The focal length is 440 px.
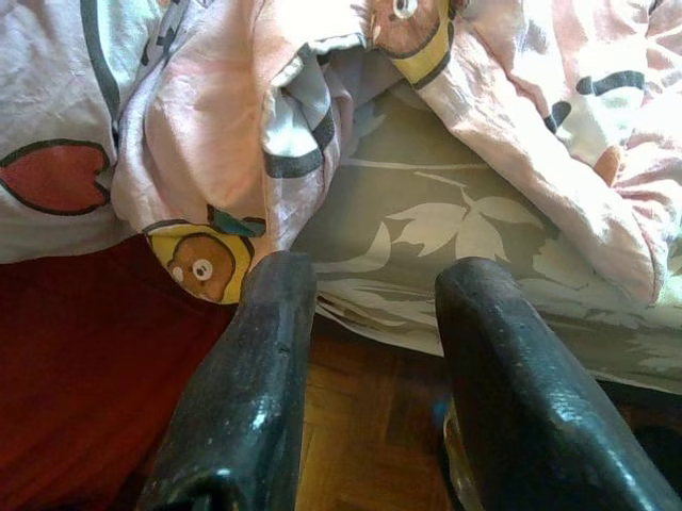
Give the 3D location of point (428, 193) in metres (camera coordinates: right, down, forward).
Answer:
(0.052, -0.039, 0.263)

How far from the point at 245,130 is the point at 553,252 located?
7.54 inches

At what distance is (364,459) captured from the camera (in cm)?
59.5

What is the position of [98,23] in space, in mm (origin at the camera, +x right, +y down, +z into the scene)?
(-141, -135, 245)

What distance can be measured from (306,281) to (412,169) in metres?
0.186

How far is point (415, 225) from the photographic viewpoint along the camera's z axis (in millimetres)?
271

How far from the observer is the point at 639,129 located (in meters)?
0.238

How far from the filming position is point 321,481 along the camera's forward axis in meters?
0.591

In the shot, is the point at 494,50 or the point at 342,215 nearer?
the point at 494,50

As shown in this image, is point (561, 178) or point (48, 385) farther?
point (48, 385)

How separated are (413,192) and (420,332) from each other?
178 millimetres

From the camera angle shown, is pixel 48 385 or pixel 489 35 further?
pixel 48 385

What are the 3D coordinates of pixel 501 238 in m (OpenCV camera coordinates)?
(0.096, -0.011, 0.263)

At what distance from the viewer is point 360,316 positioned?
403 millimetres

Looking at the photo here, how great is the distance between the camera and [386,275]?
0.306m

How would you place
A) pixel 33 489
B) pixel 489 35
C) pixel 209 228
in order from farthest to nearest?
pixel 33 489 > pixel 209 228 > pixel 489 35

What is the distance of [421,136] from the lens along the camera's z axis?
25.9 cm

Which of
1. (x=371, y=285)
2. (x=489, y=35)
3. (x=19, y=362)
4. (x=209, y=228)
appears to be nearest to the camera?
(x=489, y=35)

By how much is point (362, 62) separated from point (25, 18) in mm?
184

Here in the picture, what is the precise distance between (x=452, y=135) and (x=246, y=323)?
8.63 inches

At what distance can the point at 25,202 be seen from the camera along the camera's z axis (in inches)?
10.23

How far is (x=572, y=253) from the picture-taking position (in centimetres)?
25.6

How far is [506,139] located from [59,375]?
1.495ft
